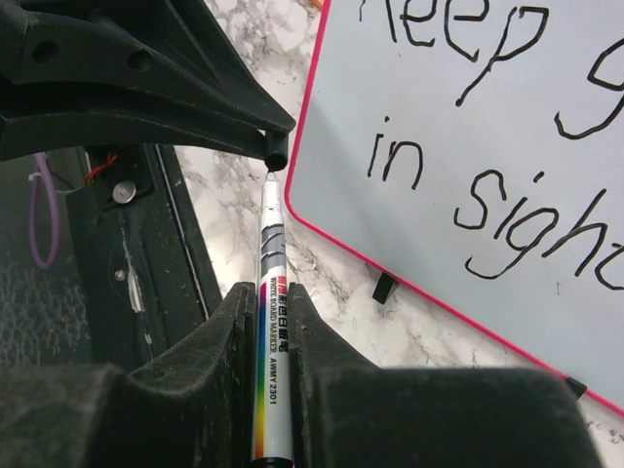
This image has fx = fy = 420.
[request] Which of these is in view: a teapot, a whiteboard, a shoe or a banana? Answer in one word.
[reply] Whiteboard
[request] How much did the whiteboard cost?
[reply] I can't tell the whiteboard's price from a photo.
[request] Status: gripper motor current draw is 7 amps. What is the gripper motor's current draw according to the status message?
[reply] 7 amps
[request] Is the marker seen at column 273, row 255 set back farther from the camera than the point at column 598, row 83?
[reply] no
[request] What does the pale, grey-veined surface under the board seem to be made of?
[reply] It seems to be made of marble or a marble-look material.
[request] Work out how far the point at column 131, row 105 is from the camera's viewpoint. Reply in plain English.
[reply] Roughly 0.165m from the viewpoint.
